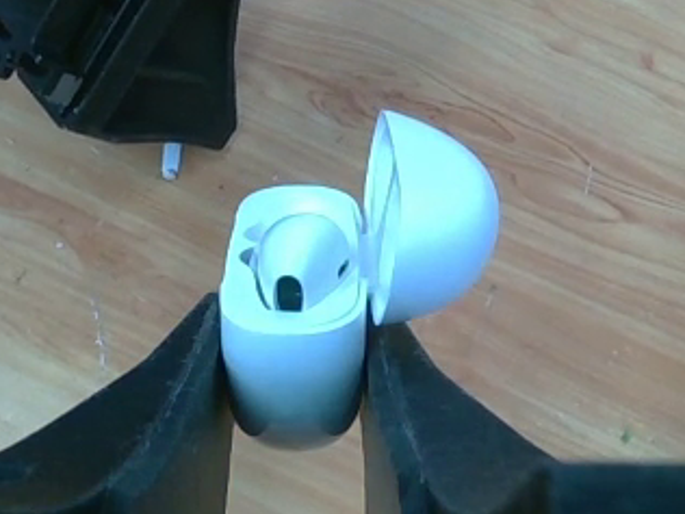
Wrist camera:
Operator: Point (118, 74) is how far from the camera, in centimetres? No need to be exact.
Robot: Around 23 cm.
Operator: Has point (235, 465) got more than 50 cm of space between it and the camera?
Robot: No.
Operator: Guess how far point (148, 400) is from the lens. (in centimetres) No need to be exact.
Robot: Around 10 cm.
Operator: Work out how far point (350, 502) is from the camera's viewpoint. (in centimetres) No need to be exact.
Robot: Around 27 cm.
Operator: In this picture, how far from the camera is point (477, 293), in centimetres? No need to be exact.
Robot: Around 30 cm.
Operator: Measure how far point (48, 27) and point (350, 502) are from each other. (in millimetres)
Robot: Around 166 mm.
